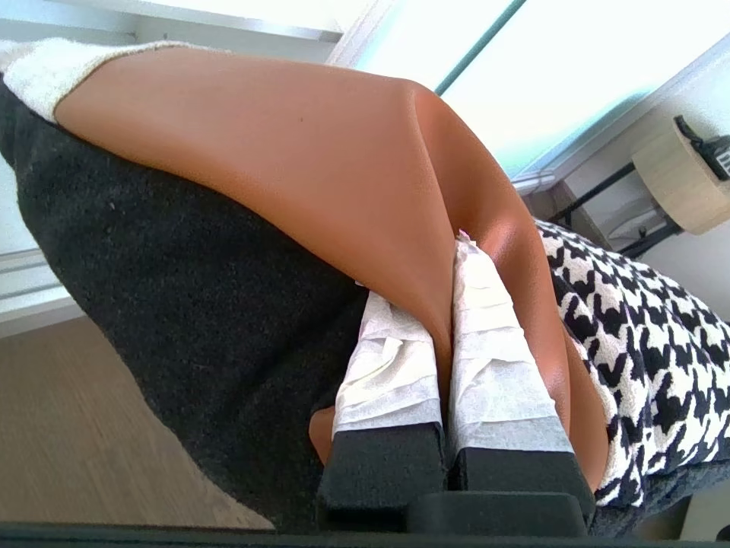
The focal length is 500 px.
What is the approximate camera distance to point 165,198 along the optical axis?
0.148 m

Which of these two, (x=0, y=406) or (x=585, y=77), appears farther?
(x=585, y=77)

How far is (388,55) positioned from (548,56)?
0.505m

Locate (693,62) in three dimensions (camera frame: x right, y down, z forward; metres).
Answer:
(1.124, -0.724, 1.646)

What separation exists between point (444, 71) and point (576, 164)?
4.327ft

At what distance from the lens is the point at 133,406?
84.9cm

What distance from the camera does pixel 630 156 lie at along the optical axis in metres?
1.845

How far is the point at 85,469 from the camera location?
0.759 m

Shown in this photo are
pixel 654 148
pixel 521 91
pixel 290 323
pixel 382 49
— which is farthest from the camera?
pixel 654 148

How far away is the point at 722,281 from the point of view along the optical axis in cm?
178.4

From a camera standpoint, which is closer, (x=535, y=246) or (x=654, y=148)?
(x=535, y=246)

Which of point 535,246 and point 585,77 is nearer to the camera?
point 535,246

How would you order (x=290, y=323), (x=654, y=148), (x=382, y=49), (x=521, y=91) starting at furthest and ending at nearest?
(x=654, y=148), (x=521, y=91), (x=382, y=49), (x=290, y=323)

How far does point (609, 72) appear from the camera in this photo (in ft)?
4.355

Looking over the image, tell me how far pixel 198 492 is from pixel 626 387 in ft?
2.692

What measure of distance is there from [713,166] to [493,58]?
108.6 cm

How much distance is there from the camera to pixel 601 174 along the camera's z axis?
75.83 inches

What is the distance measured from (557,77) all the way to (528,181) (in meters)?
0.740

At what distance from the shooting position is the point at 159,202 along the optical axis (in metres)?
0.148

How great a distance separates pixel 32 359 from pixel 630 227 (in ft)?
6.441

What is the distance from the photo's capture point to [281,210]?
130mm

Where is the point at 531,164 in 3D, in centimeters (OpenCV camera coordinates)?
(58.0, -37.9, 170.8)

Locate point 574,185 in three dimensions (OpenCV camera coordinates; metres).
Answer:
(0.863, -0.363, 2.008)
